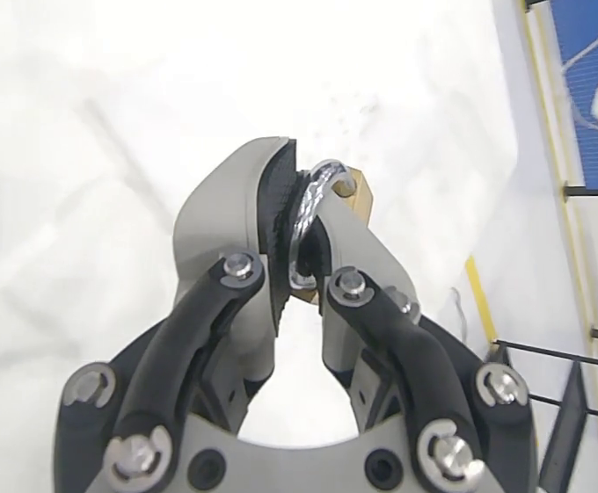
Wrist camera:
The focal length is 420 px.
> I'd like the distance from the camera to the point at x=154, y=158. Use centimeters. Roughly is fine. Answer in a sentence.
The point at x=154, y=158 is at a depth of 21 cm.
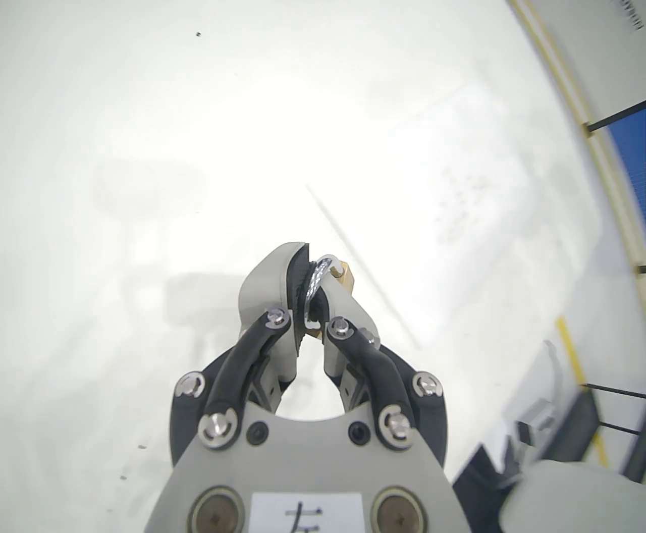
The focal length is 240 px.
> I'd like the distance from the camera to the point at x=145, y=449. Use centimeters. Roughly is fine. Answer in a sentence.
The point at x=145, y=449 is at a depth of 15 cm.
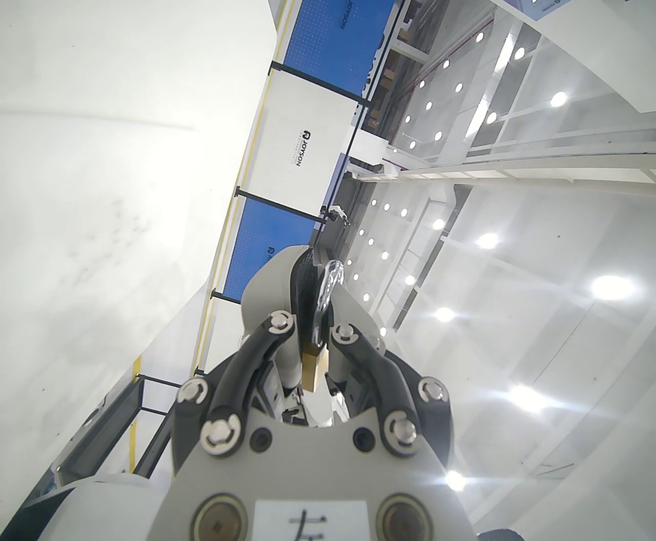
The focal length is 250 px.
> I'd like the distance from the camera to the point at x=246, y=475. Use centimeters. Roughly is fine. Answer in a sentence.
The point at x=246, y=475 is at a depth of 12 cm.
